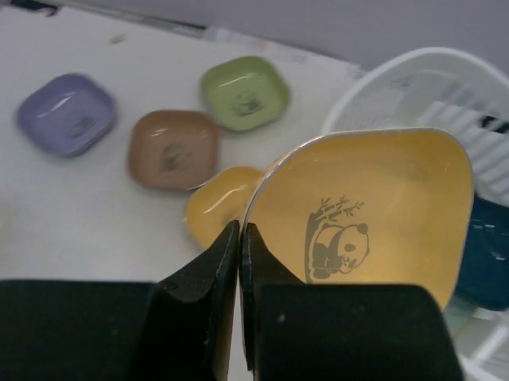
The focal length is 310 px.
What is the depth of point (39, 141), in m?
0.52
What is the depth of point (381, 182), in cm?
19.2
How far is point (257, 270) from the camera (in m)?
0.09
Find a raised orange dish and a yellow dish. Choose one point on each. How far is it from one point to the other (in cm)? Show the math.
Raised orange dish: pixel (382, 182), depth ≈ 19.3 cm
Yellow dish: pixel (214, 211), depth ≈ 47.5 cm
Gap in the image plane ≈ 14.4 cm
Depth gap = 47.5 − 19.3 = 28.2 cm
Distance = √(gap in the image plane² + depth gap²) = √(14.4² + 28.2²) = 31.7 cm
